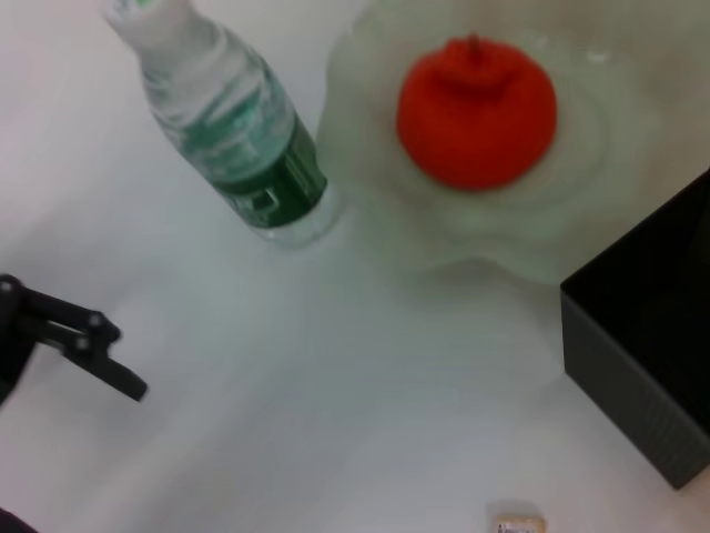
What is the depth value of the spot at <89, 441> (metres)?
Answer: 0.382 m
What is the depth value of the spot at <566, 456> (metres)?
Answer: 0.312 m
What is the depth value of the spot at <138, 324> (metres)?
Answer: 0.406 m
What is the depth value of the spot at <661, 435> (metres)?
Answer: 0.255 m
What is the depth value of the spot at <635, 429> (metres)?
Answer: 0.283 m
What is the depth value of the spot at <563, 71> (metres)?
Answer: 0.392 m
